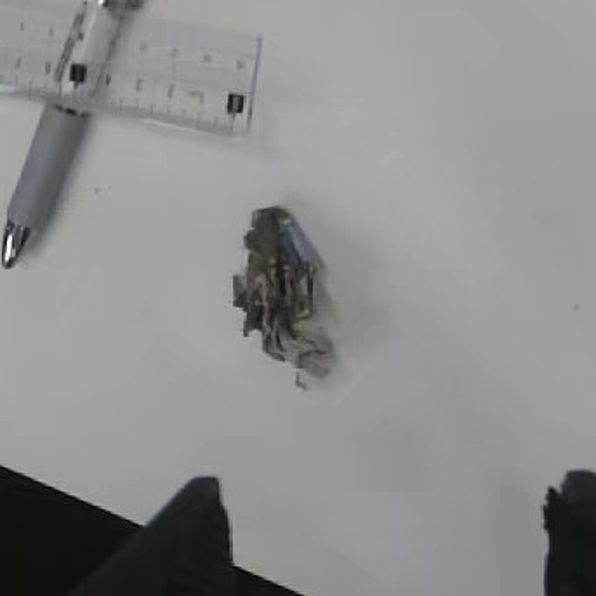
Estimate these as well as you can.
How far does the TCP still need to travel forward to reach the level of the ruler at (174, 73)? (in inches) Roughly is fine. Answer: Around 6 inches to go.
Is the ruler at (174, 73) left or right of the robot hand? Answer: From what I can see, left.
